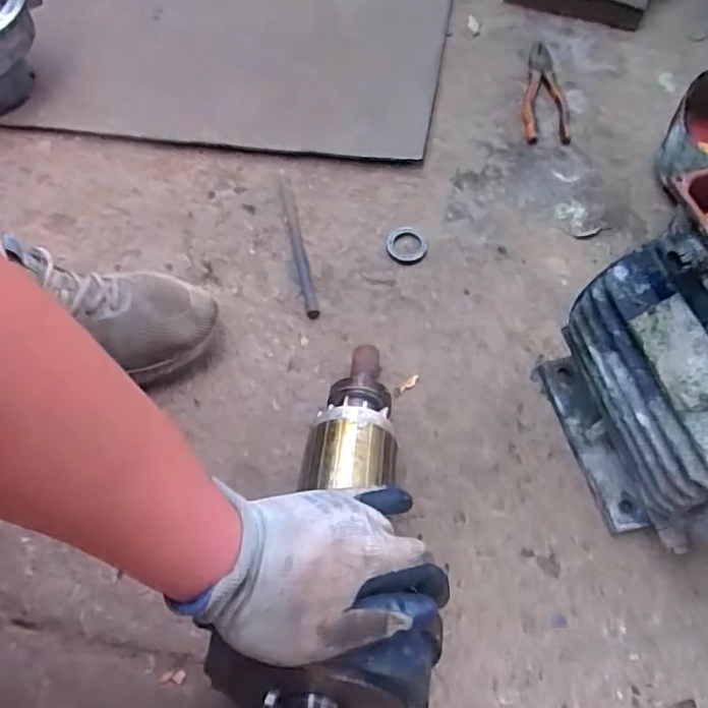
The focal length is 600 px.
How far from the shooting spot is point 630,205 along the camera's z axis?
723 millimetres

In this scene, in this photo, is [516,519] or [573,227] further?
[573,227]

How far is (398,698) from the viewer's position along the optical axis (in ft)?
1.227

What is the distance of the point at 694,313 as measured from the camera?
43.8 cm

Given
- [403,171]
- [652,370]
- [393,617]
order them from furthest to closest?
[403,171]
[652,370]
[393,617]

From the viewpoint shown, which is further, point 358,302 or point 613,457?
point 358,302

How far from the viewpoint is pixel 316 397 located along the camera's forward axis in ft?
2.037

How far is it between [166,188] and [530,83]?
50.2 centimetres

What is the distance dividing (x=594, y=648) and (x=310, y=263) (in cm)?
46.8

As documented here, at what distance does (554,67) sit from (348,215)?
0.364 meters

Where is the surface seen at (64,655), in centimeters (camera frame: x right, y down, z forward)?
(-24.3, 25.3, 50.6)

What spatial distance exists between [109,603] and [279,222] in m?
0.445

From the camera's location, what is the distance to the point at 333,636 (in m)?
0.323

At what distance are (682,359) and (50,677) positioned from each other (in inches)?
21.97

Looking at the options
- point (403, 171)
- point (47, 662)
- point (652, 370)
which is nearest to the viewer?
point (652, 370)

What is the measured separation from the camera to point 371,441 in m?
0.501

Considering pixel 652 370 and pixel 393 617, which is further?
pixel 652 370

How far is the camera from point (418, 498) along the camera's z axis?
1.882 ft

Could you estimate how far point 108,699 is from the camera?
490mm

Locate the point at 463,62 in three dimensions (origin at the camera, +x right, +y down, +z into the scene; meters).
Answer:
(0.153, -0.409, 0.845)

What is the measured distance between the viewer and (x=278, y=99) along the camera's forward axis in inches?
37.79

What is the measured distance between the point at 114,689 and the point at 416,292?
471 millimetres

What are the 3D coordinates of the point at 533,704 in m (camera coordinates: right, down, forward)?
(0.143, 0.280, 0.481)
